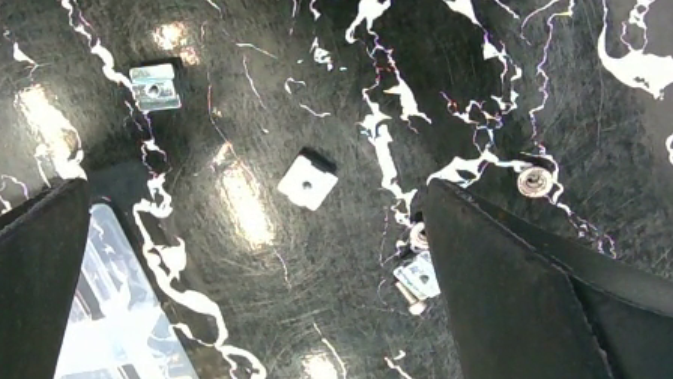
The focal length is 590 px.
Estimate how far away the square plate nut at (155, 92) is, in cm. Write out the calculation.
Real span ≈ 1.9 cm
Edge pixels: (151, 66), (159, 109)
Apparent span = √((159 - 151)² + (109 - 66)²) = 44 px
Depth = focal length · real span / apparent span = 590 · 1.9 / 44 = 25.5 cm
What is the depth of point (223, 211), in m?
0.27
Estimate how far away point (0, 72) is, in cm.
26.9
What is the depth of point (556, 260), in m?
0.09
